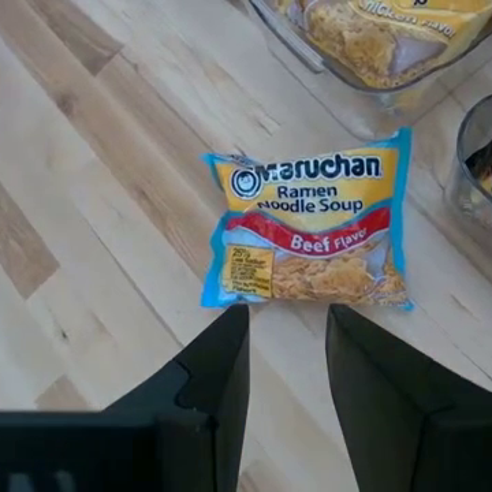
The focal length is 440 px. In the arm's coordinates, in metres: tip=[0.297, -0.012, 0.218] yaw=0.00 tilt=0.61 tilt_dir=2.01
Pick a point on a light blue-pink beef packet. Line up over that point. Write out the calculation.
Light blue-pink beef packet: at (309, 228)
Spot straight below the gripper: (351, 331)
Error right in the image ≈ -0.020 m
Error up in the image ≈ 0.063 m
Image right, in the arm's axes = (cos(yaw), sin(yaw)) = (cos(0.00), sin(0.00)) = (1.000, 0.000)
Image up, in the arm's axes = (-sin(yaw), cos(yaw)) = (0.000, 1.000)
Move = error right × image right + error up × image up = -0.020 × (1.000, 0.000) + 0.063 × (0.000, 1.000) = (-0.020, 0.063) m
New position = tip + move = (0.297, -0.012) + (-0.020, 0.063) = (0.277, 0.051) m
Length of the move = √((-0.020)² + 0.063²) = 0.066 m
Lined up before moving (within 0.02 m)? 0.066 ≥ 0.02, so no
